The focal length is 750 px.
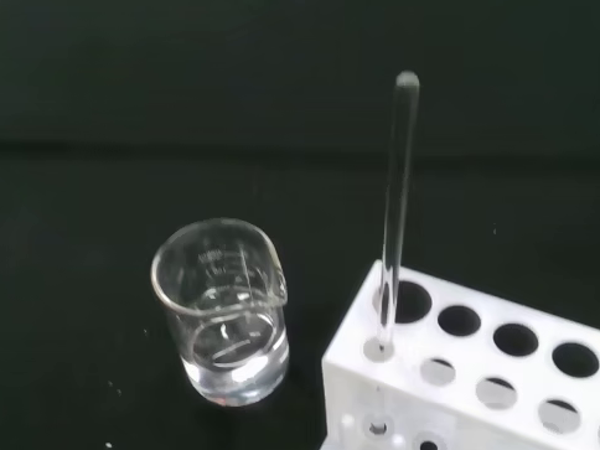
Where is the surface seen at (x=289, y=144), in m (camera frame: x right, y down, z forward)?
(-0.009, -0.065, 0.612)

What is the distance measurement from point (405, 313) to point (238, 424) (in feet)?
0.418

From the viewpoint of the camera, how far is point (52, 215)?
0.577 meters

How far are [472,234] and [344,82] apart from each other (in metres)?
0.203

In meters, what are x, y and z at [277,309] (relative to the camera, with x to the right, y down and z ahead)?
(-0.013, 0.047, 0.421)

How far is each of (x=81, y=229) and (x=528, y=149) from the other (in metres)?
0.345

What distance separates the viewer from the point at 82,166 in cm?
61.1

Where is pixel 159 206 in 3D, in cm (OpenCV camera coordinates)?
(-10.7, -1.4, 57.5)

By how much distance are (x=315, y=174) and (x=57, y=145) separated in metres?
0.219

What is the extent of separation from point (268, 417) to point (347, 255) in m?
0.132

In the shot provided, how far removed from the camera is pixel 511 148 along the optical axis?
1.935 feet

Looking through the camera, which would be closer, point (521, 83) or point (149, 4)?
point (521, 83)

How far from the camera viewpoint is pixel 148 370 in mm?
477

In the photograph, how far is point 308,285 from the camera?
0.513m

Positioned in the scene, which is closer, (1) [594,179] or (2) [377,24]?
(1) [594,179]

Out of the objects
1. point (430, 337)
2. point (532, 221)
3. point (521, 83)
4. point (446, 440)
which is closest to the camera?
point (430, 337)

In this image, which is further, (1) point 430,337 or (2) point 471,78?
(2) point 471,78

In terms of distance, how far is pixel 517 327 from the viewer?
392 millimetres

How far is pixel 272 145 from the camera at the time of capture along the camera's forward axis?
613 millimetres

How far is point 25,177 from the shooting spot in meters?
0.607

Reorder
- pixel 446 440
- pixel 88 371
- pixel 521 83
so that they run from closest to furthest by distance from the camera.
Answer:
pixel 446 440 → pixel 88 371 → pixel 521 83

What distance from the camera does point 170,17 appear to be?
0.753 m

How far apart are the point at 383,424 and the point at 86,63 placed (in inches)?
17.93
